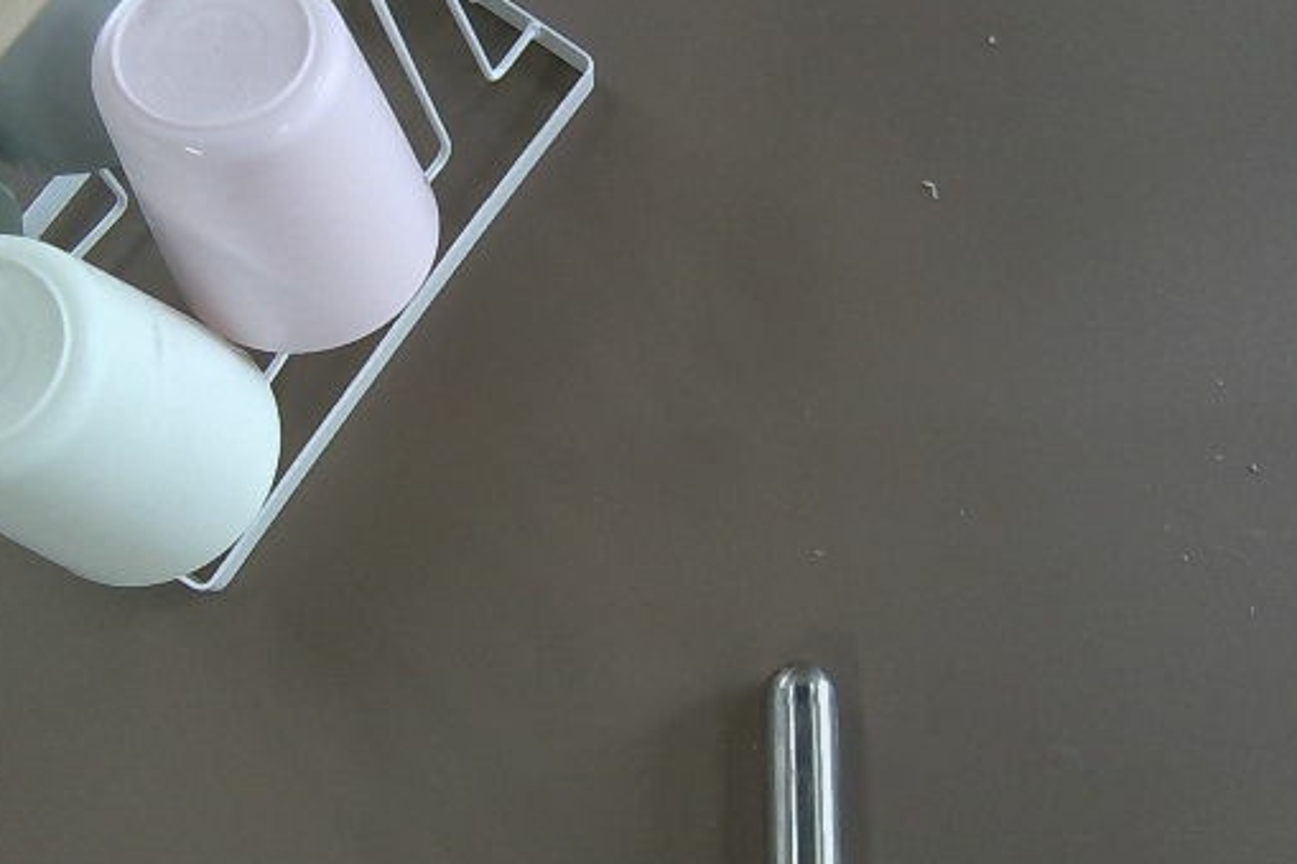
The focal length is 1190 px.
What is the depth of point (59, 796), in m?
0.392
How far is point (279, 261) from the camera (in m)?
0.292
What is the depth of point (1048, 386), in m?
0.421
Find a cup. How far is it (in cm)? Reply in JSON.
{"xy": [286, 200], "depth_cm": 27.7}
